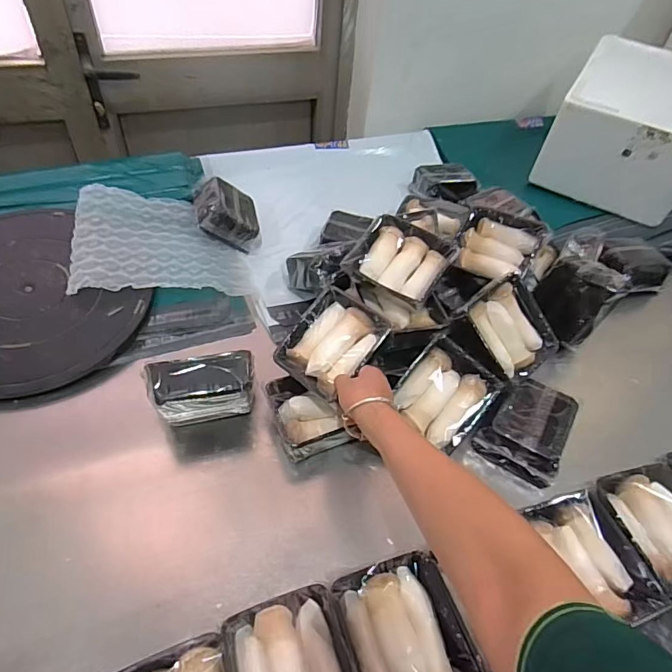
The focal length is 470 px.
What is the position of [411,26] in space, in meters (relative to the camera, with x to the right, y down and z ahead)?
(0.187, -0.768, 1.178)

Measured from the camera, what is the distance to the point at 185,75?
3.882ft

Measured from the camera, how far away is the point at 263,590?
1.820ft

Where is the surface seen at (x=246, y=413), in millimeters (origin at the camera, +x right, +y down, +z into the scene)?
(-136, 118, 714)

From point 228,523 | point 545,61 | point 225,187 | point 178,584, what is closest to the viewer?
point 178,584

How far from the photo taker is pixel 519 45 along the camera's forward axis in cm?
130.9

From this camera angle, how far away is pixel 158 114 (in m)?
1.220

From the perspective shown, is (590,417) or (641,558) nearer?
(641,558)

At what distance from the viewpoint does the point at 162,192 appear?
3.261 ft

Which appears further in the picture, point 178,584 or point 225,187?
point 225,187

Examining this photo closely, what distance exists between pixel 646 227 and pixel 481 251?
22.85 inches

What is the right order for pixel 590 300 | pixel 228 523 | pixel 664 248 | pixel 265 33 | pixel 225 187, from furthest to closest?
1. pixel 265 33
2. pixel 664 248
3. pixel 225 187
4. pixel 590 300
5. pixel 228 523

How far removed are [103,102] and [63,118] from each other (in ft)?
0.345

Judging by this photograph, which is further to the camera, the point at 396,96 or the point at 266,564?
the point at 396,96

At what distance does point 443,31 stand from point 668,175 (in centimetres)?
64.2

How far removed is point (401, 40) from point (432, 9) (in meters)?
0.096

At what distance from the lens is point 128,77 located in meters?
1.112

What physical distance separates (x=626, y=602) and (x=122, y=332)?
78.5 cm

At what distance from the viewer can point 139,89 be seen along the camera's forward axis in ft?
3.758

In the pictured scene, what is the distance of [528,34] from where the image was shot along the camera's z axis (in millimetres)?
1302

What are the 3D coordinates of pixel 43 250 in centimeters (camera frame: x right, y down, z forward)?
(-52.4, -15.4, 83.7)

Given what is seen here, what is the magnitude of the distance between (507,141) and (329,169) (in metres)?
0.485

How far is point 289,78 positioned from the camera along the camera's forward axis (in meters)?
1.283
